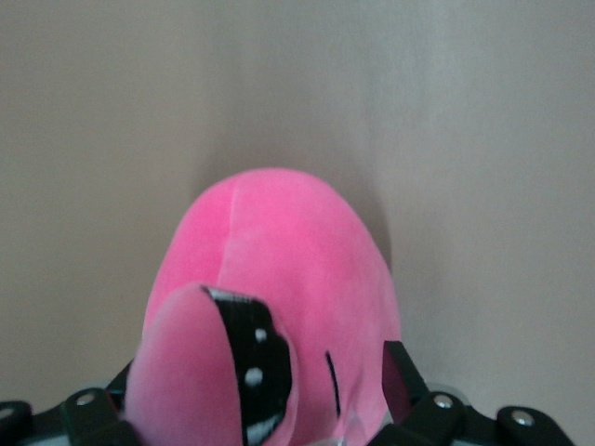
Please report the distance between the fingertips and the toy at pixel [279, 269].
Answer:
45 millimetres
